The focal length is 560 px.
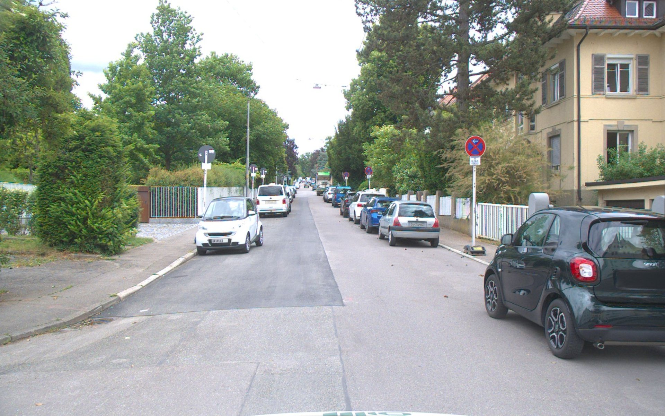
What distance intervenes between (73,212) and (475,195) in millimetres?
13705

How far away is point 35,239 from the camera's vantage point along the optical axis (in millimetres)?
15318

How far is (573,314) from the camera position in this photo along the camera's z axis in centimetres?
575

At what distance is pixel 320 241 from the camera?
18.7 meters

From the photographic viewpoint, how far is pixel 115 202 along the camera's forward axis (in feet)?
47.9

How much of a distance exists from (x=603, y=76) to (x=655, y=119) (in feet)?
10.3

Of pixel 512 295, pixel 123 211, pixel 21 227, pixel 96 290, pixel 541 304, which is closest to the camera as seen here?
pixel 541 304

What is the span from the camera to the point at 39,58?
794 centimetres

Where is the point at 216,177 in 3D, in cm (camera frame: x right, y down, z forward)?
(-724, -154, 3337)

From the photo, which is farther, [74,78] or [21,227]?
[21,227]

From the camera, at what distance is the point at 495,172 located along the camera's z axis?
21.0 meters

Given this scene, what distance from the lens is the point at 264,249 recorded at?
1637 cm

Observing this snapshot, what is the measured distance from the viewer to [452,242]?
1979 centimetres

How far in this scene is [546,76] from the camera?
2559cm

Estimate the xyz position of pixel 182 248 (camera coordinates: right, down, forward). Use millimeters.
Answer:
(-4524, 1210, 16222)

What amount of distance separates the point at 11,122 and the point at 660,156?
22.8 meters

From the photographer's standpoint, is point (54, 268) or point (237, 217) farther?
point (237, 217)

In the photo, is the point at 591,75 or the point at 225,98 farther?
the point at 225,98

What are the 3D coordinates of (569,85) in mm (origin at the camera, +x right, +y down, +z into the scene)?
(10898, -5339, 26289)

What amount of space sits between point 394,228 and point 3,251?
1137 cm

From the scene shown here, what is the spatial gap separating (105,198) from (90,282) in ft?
13.4

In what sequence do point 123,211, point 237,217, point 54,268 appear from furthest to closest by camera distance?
point 237,217
point 123,211
point 54,268

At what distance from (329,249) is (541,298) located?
999 cm
